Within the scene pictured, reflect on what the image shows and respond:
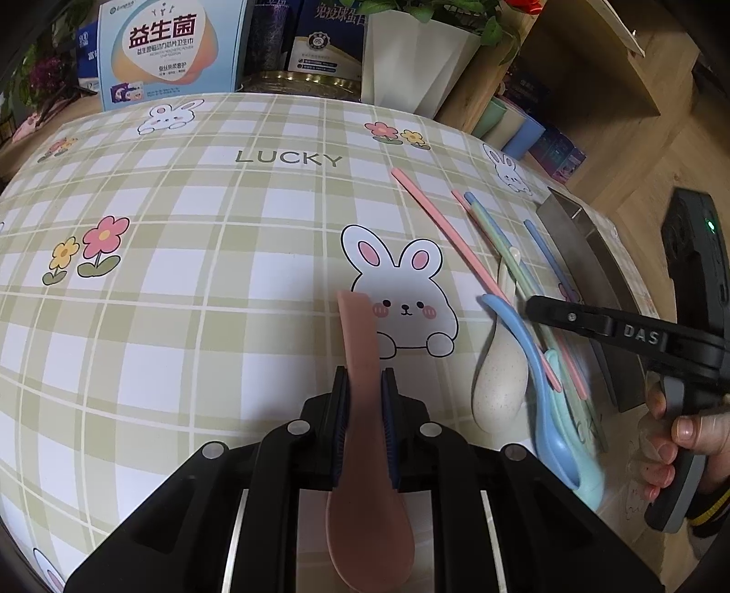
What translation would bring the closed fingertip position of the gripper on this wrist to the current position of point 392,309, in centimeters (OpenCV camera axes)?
(1.7, -3.1, 2.9)

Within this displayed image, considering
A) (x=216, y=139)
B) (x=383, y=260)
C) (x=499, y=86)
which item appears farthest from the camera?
(x=499, y=86)

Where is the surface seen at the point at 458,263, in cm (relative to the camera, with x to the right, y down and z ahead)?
(7.0, -2.9, 19.7)

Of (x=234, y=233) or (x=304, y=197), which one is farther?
(x=304, y=197)

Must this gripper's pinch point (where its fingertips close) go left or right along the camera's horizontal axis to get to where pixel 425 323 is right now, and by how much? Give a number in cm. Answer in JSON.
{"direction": "right", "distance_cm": 3.7}

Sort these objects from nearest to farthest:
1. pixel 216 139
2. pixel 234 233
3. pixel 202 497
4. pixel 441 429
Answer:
1. pixel 202 497
2. pixel 441 429
3. pixel 234 233
4. pixel 216 139

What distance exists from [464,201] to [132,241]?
0.277 meters

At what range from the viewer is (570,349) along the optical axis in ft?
0.630

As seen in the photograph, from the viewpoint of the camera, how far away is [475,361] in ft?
0.516

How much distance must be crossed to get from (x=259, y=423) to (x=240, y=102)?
1.123 feet

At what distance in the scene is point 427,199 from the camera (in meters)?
0.218

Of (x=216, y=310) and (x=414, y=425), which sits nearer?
(x=414, y=425)

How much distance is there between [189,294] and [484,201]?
277mm

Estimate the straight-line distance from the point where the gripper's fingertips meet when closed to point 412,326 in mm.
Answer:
44

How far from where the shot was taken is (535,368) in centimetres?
14.8

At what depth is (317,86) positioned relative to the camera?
0.395 m

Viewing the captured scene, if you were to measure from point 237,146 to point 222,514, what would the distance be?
0.256 m

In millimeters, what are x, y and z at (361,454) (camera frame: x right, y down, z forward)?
(-1, 59, 98)

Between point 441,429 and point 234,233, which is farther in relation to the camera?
point 234,233

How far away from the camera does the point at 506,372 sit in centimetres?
14.9

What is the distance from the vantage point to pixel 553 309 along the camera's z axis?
0.156m

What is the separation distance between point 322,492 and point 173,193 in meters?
0.208

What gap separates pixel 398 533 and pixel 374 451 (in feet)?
0.125

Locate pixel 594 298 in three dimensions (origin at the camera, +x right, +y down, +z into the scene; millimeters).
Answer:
(247, -6, 225)

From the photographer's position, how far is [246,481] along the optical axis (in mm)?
63

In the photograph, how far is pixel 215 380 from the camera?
0.112 metres

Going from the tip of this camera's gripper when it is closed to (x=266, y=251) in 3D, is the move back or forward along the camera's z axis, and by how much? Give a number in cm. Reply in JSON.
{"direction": "forward", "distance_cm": 2.5}
